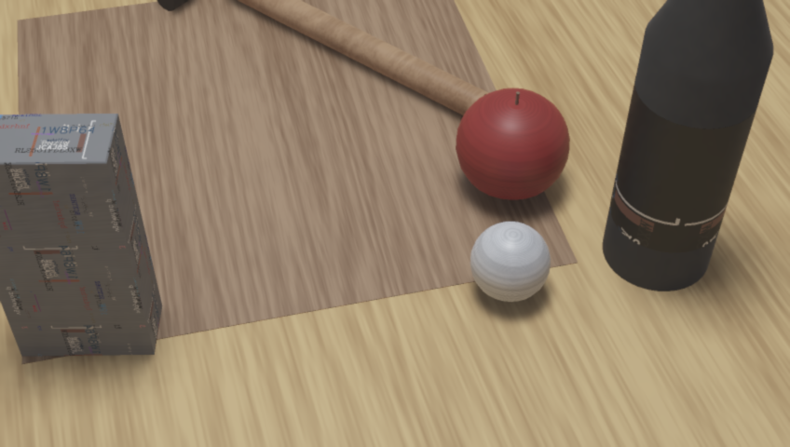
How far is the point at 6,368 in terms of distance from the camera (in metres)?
0.731

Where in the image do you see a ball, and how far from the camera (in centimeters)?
(510,262), 73.2 centimeters

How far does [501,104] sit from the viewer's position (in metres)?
0.797

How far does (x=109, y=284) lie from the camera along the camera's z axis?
2.249ft

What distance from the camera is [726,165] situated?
69.8 cm

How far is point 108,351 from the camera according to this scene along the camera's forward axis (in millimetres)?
734

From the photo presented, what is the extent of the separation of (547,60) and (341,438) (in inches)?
16.13

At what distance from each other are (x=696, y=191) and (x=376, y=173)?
25.4 centimetres

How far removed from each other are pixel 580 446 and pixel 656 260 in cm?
14.4

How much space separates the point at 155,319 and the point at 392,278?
0.540ft

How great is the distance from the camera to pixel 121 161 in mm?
648

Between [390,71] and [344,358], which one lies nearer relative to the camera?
[344,358]

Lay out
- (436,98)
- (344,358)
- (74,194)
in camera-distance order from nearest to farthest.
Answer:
(74,194), (344,358), (436,98)

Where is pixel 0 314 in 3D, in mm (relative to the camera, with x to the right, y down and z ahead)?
(-268, 62, 762)

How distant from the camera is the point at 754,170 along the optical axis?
2.828ft

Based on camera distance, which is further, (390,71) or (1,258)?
(390,71)

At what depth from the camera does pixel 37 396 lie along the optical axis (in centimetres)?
71.6

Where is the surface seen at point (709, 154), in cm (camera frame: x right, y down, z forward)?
(19.2, -4.2, 68.4)
